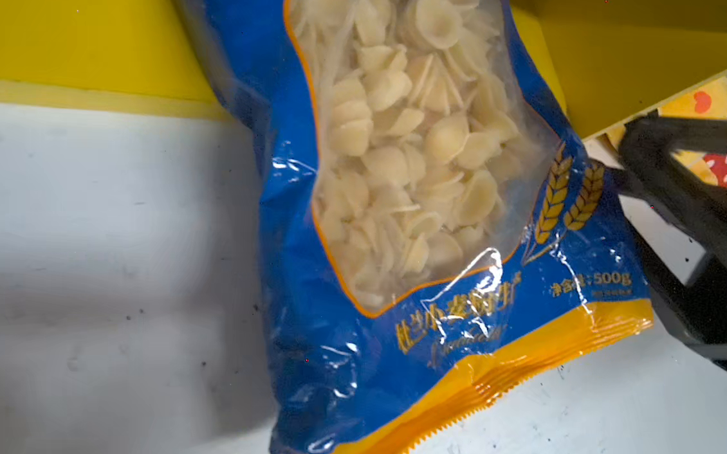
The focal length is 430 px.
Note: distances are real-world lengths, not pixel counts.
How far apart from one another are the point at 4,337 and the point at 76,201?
4.5 cm

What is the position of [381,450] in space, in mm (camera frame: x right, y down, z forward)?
(5, 61, 125)

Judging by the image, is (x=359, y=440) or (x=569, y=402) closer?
(x=359, y=440)

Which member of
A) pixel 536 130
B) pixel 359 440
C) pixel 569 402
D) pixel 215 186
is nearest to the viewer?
pixel 359 440

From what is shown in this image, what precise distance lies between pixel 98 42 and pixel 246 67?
0.06 metres

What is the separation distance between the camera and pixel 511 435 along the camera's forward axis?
0.24 meters

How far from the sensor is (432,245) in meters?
0.15

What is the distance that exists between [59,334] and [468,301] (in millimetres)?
133

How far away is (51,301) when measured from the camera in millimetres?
122

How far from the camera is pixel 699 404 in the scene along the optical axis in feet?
1.32

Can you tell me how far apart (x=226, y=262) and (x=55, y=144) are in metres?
0.07

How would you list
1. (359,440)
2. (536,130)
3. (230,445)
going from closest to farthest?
(359,440) → (230,445) → (536,130)

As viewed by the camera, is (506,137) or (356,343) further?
(506,137)

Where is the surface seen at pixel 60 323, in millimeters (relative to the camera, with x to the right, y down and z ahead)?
(-93, 28, 121)

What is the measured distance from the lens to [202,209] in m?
0.16

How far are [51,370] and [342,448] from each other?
89 mm

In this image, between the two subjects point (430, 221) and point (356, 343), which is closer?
point (356, 343)

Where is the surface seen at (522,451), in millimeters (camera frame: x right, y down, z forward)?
(84, 114, 240)

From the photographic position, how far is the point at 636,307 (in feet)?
0.62

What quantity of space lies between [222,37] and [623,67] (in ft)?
1.03

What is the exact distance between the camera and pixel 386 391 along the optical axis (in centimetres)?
12.6

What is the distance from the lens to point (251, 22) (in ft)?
0.48

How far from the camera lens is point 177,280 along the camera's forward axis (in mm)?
148
